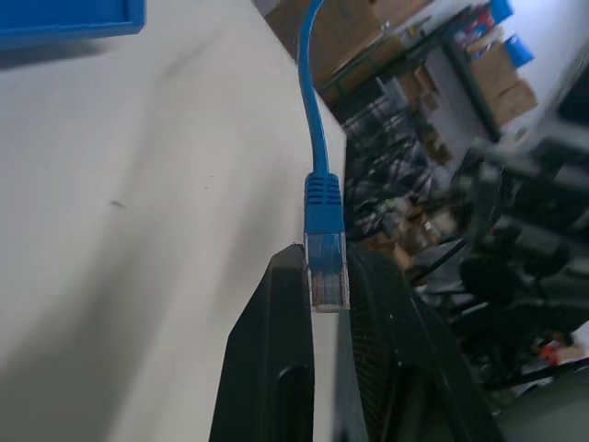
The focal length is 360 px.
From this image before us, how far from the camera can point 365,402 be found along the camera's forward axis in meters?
0.074

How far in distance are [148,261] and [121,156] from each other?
5.8cm

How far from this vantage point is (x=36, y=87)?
15.8cm

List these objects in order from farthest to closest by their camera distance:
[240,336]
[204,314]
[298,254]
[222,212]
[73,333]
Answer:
[222,212] → [204,314] → [73,333] → [298,254] → [240,336]

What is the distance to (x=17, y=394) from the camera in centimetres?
10.3

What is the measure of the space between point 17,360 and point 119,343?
32 mm

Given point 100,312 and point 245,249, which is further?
point 245,249

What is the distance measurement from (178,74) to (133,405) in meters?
0.225

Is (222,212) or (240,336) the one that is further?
(222,212)

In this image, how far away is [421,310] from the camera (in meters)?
0.069

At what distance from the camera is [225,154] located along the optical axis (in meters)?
0.269

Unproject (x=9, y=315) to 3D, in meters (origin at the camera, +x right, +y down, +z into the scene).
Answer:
(-0.088, 0.028, 0.110)

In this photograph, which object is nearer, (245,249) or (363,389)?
(363,389)

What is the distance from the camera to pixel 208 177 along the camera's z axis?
0.235m

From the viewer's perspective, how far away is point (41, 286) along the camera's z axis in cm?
12.1

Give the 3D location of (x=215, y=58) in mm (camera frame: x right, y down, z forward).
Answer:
(-74, -154, 336)

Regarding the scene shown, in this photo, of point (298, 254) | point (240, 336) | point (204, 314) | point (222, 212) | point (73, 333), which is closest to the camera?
point (240, 336)

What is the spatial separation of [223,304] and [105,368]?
7.0cm

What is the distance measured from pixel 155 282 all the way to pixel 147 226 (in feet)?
0.095

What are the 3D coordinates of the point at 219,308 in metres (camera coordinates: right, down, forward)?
(-0.038, 0.044, 0.185)

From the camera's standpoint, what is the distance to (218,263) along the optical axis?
0.662 ft

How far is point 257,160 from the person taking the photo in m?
0.304

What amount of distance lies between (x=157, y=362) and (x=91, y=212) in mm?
68
